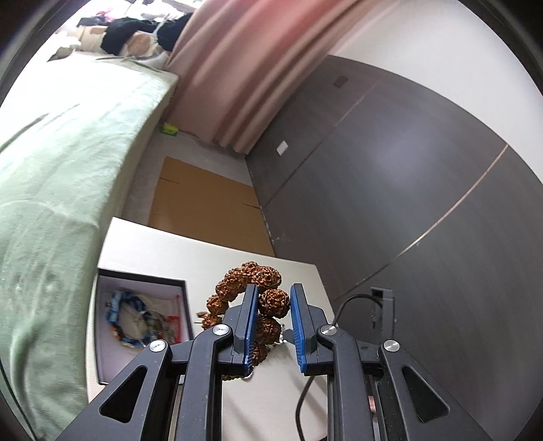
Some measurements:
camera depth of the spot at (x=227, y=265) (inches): 13.2
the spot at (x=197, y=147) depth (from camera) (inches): 53.5
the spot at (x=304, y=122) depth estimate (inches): 45.8
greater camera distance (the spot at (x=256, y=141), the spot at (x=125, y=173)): spot at (x=256, y=141)
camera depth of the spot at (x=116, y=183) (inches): 12.4
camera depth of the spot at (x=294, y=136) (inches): 47.7
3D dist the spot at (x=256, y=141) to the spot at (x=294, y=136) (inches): 18.3
